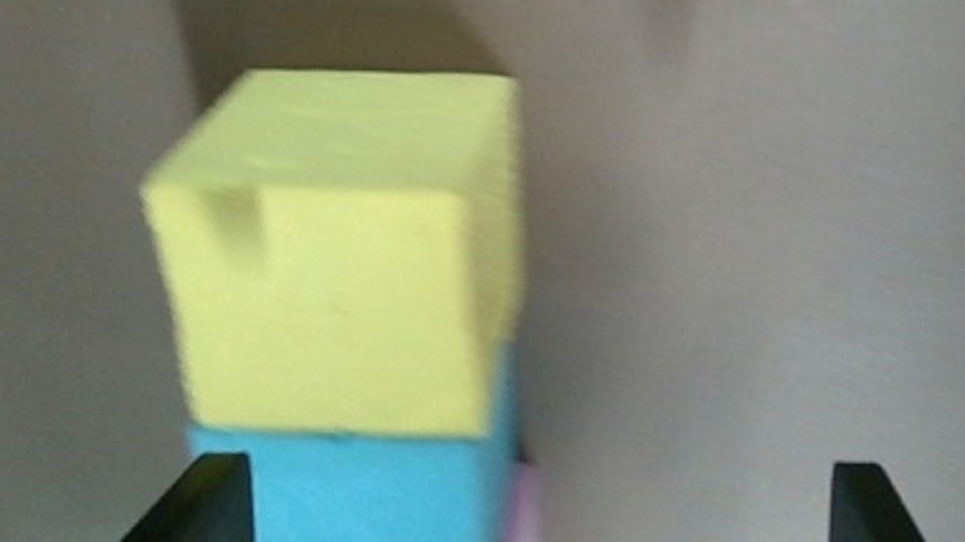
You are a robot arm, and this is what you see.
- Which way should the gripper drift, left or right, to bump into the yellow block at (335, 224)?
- left
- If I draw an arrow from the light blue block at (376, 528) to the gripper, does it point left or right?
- right
